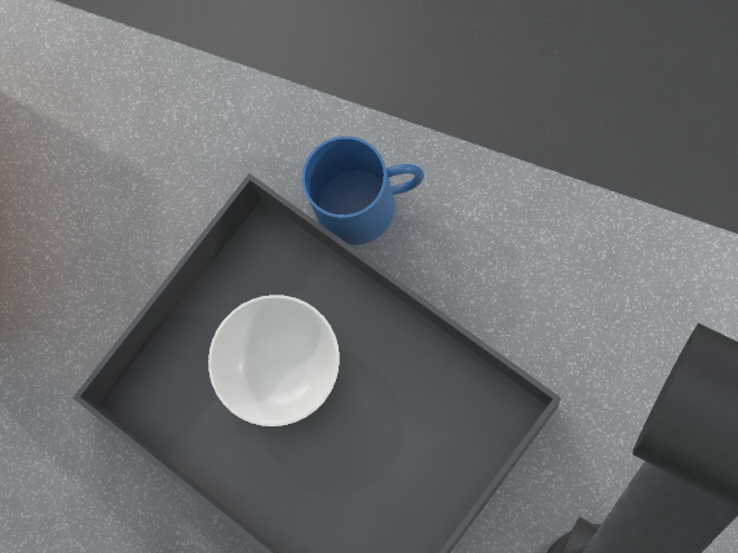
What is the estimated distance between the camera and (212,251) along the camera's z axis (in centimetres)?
143.7

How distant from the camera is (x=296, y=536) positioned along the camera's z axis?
1.383 meters

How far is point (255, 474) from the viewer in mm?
1401

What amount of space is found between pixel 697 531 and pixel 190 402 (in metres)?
0.642

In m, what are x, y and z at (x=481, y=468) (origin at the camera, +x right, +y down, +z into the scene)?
(0.116, 0.199, 1.380)

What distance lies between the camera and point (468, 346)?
139.8 cm

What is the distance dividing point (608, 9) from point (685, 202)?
0.376 meters

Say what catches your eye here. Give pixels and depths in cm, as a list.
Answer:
- bowl (273,361): 142.3 cm
- mug (353,186): 146.1 cm

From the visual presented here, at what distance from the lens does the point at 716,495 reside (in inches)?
33.29

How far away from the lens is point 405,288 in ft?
4.451

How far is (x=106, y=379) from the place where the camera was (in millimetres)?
1401

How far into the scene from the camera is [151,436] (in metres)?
1.421

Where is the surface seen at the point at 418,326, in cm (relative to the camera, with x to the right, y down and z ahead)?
(5.2, 5.3, 142.0)

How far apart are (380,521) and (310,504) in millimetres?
75
